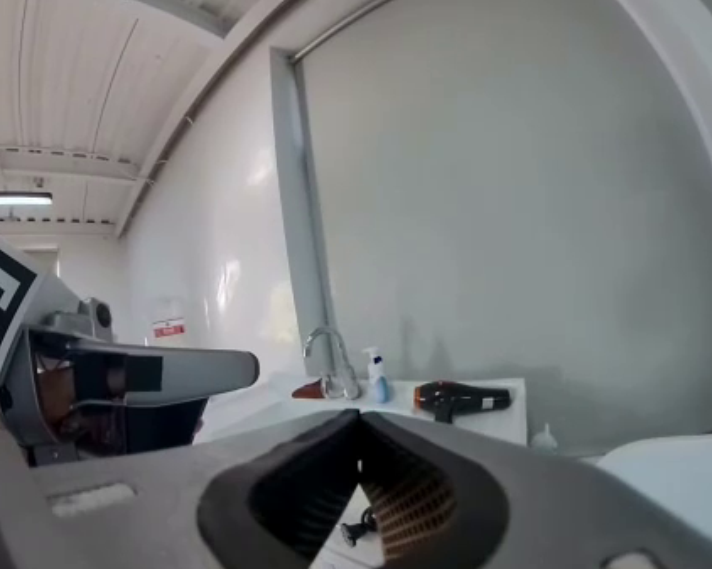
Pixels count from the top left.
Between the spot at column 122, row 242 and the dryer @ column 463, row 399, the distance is 4.987 metres.
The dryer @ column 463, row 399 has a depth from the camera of 0.576 metres.
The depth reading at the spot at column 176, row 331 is 1.446 metres.
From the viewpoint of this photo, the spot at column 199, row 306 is 1.561 metres away.
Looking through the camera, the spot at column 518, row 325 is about 0.720 metres away.
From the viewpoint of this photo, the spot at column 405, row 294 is 0.930 metres away.
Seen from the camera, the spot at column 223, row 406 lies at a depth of 0.870 metres.
